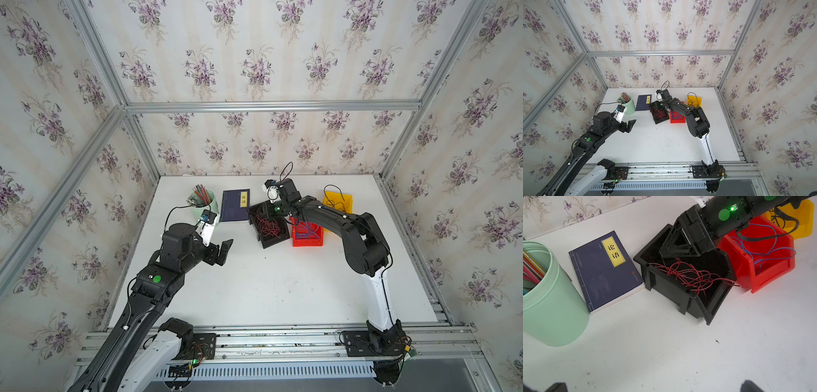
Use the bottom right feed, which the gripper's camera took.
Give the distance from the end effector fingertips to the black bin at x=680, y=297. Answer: around 241 millimetres
